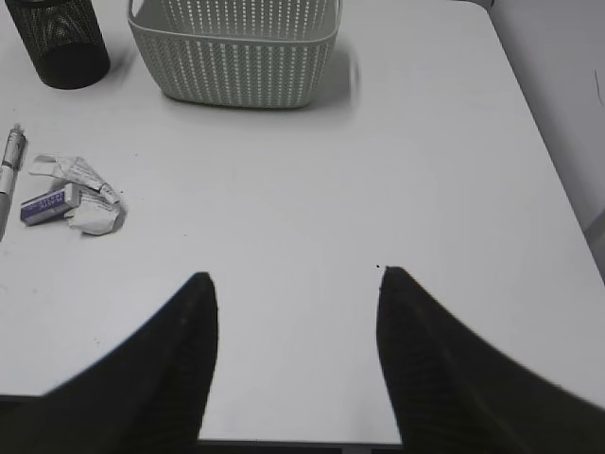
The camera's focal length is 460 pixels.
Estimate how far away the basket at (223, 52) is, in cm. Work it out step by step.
Physical span ≈ 18.3 cm
Opposite edges: (141, 53), (331, 53)
Span in pixels = 331 - 141 = 190 px
Depth = focal length * physical span / span in pixels = 460 * 18.3 / 190 = 44.3 cm
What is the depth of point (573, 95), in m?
0.506
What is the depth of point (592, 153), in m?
0.460
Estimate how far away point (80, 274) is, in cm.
36.5
